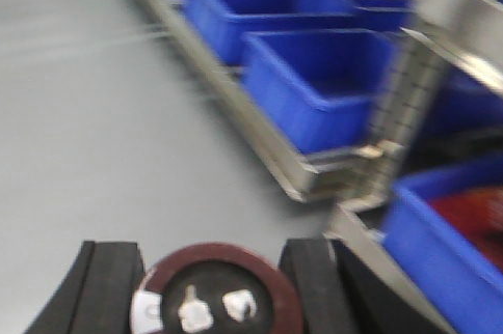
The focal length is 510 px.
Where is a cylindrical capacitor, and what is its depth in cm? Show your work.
Location: (216, 321)
Edge pixels: (131, 323), (301, 323)
Apparent span = 301 - 131 = 170 px
Real span ≈ 3.5 cm
Depth = focal length × real span / apparent span = 510 × 3.5 / 170 = 10.5 cm
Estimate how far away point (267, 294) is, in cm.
11.0
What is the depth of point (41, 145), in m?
1.496
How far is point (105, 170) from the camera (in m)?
1.443
